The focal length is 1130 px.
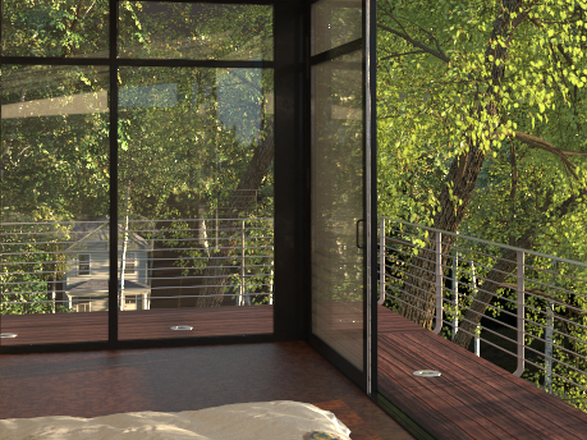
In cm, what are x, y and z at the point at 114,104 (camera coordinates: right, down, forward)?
(-125, -82, 801)

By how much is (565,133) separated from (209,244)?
7.47m

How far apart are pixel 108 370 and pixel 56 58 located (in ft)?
7.17

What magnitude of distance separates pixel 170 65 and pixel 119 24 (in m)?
0.45

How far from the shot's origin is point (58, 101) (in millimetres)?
7941

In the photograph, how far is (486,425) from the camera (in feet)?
18.9

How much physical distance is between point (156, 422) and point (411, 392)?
3.32 metres

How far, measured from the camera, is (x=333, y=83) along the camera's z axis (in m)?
7.26

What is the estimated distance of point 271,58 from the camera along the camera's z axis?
8.20 meters

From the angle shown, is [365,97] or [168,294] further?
[168,294]

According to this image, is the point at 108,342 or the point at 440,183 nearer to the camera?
the point at 108,342

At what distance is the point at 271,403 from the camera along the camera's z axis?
3667 millimetres

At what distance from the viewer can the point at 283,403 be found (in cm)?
367

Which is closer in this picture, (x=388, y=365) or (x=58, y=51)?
(x=388, y=365)

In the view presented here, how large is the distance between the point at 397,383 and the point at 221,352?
1.59 metres

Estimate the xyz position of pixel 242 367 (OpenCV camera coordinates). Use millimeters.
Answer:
(-321, 936, 7391)

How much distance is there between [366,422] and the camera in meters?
5.90

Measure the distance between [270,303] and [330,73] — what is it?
6.18ft

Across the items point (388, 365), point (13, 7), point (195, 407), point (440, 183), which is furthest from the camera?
point (440, 183)

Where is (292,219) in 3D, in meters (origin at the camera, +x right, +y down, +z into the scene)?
(-0.01, -0.01, 8.30)

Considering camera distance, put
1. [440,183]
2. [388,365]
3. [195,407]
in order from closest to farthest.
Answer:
[195,407]
[388,365]
[440,183]

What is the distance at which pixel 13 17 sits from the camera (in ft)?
25.8

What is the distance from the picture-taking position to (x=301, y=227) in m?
8.31
